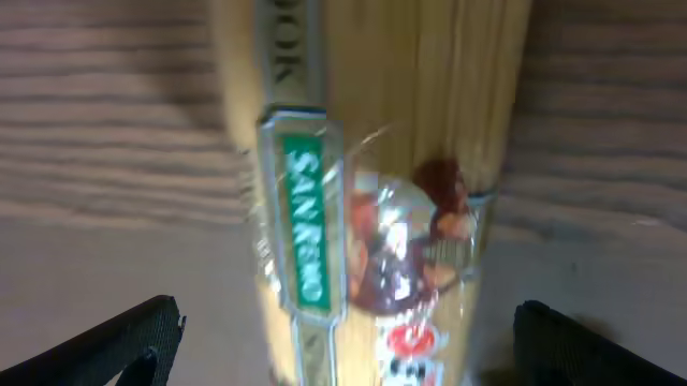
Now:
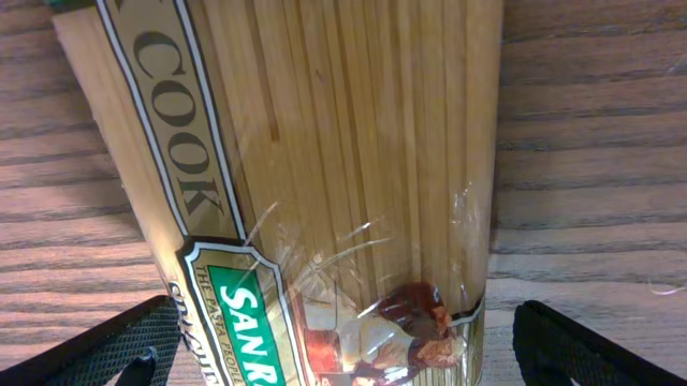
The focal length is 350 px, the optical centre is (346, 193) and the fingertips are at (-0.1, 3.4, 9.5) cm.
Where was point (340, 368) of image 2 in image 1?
[376, 229]
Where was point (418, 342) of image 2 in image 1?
[439, 212]
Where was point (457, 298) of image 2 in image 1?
[475, 179]
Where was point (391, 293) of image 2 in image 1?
[423, 164]
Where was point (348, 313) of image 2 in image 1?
[388, 176]
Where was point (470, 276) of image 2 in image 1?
[488, 162]
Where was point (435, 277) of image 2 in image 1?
[460, 157]
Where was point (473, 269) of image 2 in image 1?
[492, 158]
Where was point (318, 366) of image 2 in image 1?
[358, 227]
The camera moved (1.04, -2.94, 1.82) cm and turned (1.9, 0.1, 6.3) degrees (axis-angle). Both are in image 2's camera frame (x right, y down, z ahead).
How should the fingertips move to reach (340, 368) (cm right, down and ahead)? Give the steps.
Same point in image 1: (376, 229)
Lens distortion: small
With the camera's turn undone = (376, 229) rotated by (-1.9, -0.1, -6.3) degrees = (380, 237)
Shift in y = 237 - 368 = -131 px
Pixels from centre = 237 - 193 = 44 px
Depth = (focal length * move down - pixels from centre * move ahead) / shift = (350 * (-2.94) - 44 * 1.82) / (-131) = (-1029 - 80.08) / (-131) = -1109.08 / (-131) = 8.5 cm
Right of the camera = (x - centre x) * depth / focal length = (340 - 346) * 8.5 / 350 = -0.1 cm
Down from the camera = (y - centre y) * depth / focal length = (368 - 193) * 8.5 / 350 = 4.2 cm
Offset = (right, down, depth) - fingertips = (-0.1, 4.2, 8.5) - (-0.1, 3.4, 9.5) = (0.0, 0.8, -1.0) cm
Is that point where the fingertips would close? yes
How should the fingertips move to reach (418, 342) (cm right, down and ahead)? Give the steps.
Same point in image 1: (439, 212)
Lens distortion: small
With the camera's turn undone = (439, 212) rotated by (-1.9, -0.1, -6.3) degrees = (441, 213)
Shift in y = 213 - 342 = -129 px
Pixels from centre = 213 - 193 = 20 px
Depth = (focal length * move down - pixels from centre * move ahead) / shift = (350 * (-2.94) - 20 * 1.82) / (-129) = (-1029 - 36.4) / (-129) = -1065.4 / (-129) = 8.3 cm
Right of the camera = (x - centre x) * depth / focal length = (418 - 346) * 8.3 / 350 = 1.7 cm
Down from the camera = (y - centre y) * depth / focal length = (342 - 193) * 8.3 / 350 = 3.5 cm
Offset = (right, down, depth) - fingertips = (1.7, 3.5, 8.3) - (-0.1, 3.4, 9.5) = (1.8, 0.1, -1.2) cm
Is that point where the fingertips would close? yes
